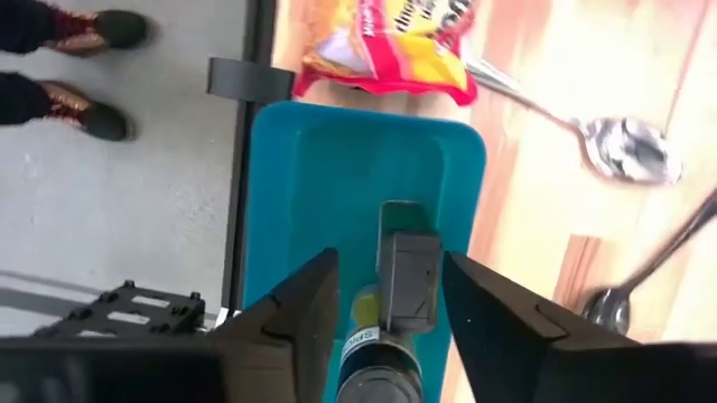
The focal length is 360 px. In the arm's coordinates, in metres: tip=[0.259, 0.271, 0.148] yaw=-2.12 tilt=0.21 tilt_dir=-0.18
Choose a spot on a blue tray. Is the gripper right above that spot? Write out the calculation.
Blue tray: at (342, 160)
Going straight down, the gripper lands at: (389, 193)
Gap right in the image ~ -0.035 m
Gap up in the image ~ 0.023 m
Image right, in the arm's axes = (cos(yaw), sin(yaw)) = (cos(-2.12), sin(-2.12)) = (-0.522, -0.853)
Image up, in the arm's axes = (-sin(yaw), cos(yaw)) = (0.853, -0.522)
Move = gap right * image right + gap up * image up = -0.035 * (-0.522, -0.853) + 0.023 * (0.853, -0.522) = (0.038, 0.018) m
New position = tip + move = (0.259, 0.271) + (0.038, 0.018) = (0.297, 0.289) m
Length of the move = sqrt(0.038**2 + 0.018**2) = 0.042 m
Lined up (within 0.02 m)? 0.042 >= 0.02, so no
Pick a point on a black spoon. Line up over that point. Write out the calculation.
Black spoon: at (606, 311)
Going straight down, the gripper lands at: (389, 193)
Gap right in the image ~ 0.159 m
Gap up in the image ~ -0.084 m
Image right, in the arm's axes = (cos(yaw), sin(yaw)) = (cos(-2.12), sin(-2.12)) = (-0.522, -0.853)
Image up, in the arm's axes = (-sin(yaw), cos(yaw)) = (0.853, -0.522)
Move = gap right * image right + gap up * image up = 0.159 * (-0.522, -0.853) + (-0.084) * (0.853, -0.522) = (-0.155, -0.092) m
New position = tip + move = (0.259, 0.271) + (-0.155, -0.092) = (0.104, 0.179) m
Length of the move = sqrt((-0.155)**2 + (-0.092)**2) = 0.180 m
Lined up already (within 0.02 m)? 0.180 >= 0.02, so no
